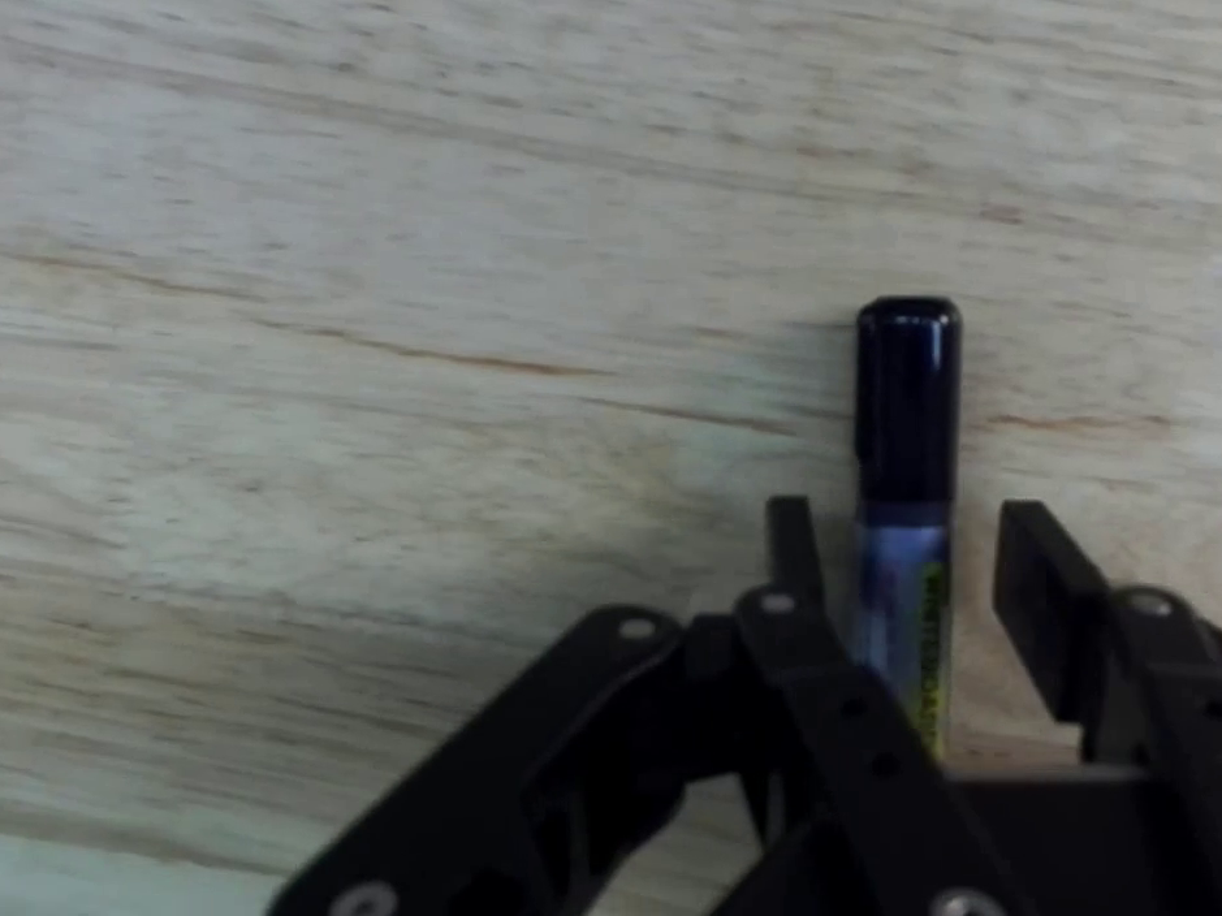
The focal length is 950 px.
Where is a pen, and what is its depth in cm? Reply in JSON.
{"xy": [909, 511], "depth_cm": 16.2}
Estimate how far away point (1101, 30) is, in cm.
17.1
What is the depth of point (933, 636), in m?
0.167
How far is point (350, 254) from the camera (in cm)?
17.4
